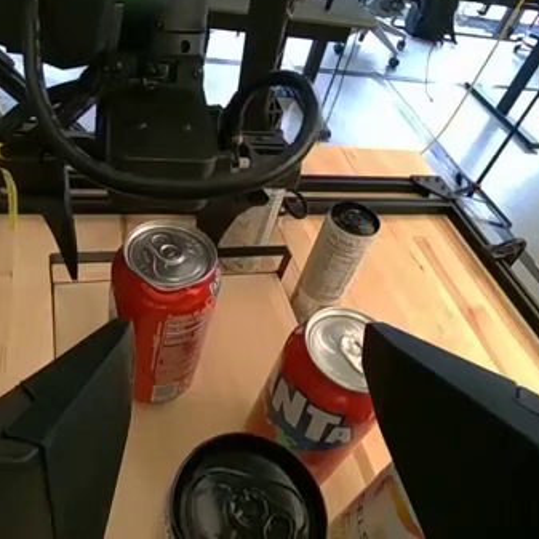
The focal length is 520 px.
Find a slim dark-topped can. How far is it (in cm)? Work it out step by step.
Location: (245, 493)
Edges: (173, 486), (317, 486)
Size in the image = 317 - 173 = 144 px
True size ≈ 5.1 cm
Distance = focal length * true size / size in the image = 520 * 5.1 / 144 = 18.4 cm
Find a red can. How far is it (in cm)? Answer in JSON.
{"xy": [312, 413], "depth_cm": 27.3}
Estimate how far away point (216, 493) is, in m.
0.176
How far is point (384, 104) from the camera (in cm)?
312.1
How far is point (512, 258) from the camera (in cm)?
79.6
